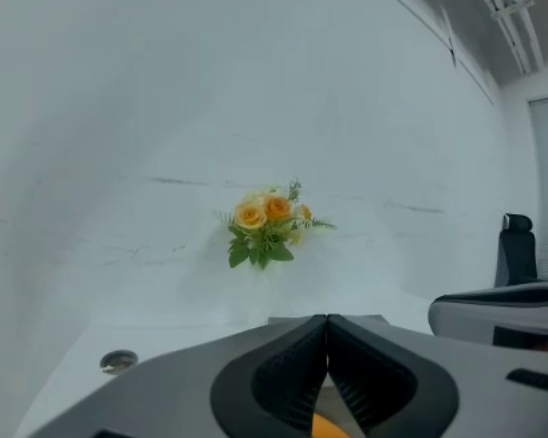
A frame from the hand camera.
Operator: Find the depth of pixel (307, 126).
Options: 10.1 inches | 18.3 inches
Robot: 18.3 inches
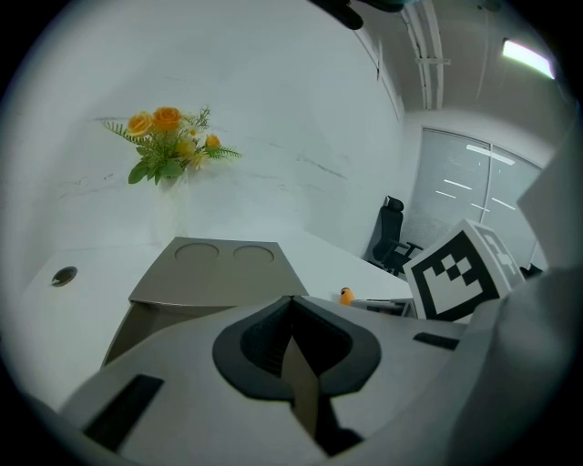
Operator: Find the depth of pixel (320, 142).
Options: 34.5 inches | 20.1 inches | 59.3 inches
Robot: 20.1 inches
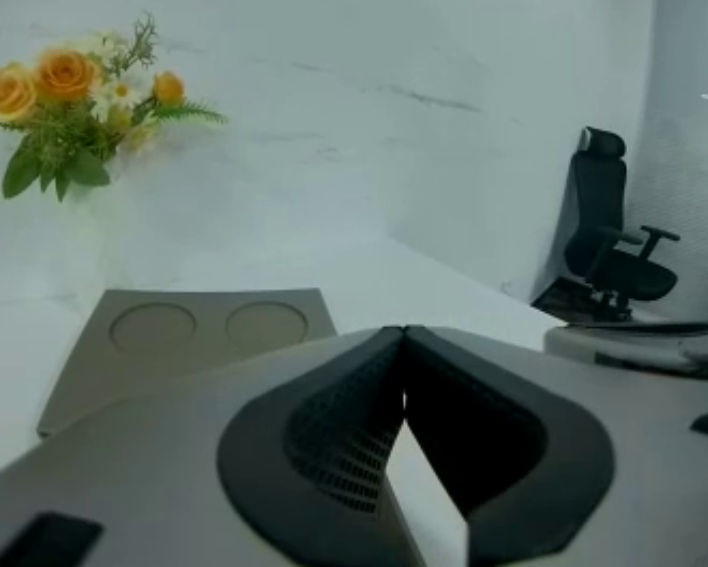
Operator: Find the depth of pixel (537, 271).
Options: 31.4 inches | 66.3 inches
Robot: 66.3 inches
